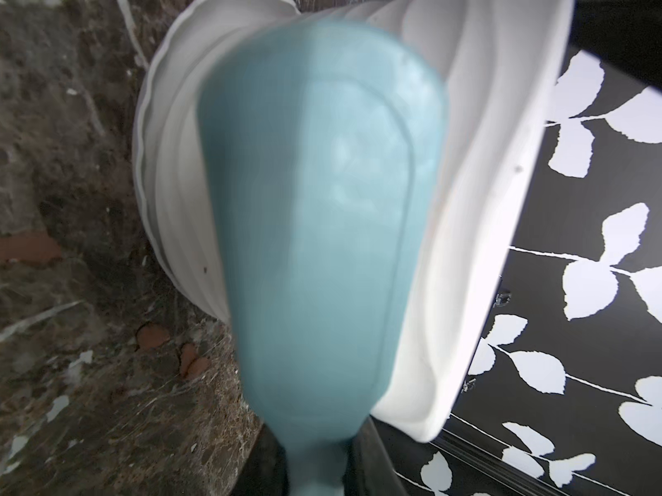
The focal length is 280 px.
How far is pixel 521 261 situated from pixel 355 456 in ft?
1.948

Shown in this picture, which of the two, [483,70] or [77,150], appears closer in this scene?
[483,70]

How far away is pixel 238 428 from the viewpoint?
0.987 ft

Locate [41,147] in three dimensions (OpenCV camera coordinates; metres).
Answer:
(-0.125, -0.041, 0.113)

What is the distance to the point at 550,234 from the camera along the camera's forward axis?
512mm

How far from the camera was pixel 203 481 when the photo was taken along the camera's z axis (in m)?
0.268

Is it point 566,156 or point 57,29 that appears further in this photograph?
point 566,156

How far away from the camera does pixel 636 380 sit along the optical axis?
51.2 cm

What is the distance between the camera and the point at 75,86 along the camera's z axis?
11.9 centimetres

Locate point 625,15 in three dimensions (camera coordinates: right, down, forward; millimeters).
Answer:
(76, -57, 79)

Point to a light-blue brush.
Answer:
(315, 215)

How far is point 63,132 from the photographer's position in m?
0.118

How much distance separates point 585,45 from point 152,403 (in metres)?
0.281

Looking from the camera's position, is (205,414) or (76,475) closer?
(76,475)

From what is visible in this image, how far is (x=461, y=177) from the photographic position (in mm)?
70

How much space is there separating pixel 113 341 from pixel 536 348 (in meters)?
0.688

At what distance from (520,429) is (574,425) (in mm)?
97

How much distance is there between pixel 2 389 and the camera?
0.384 ft
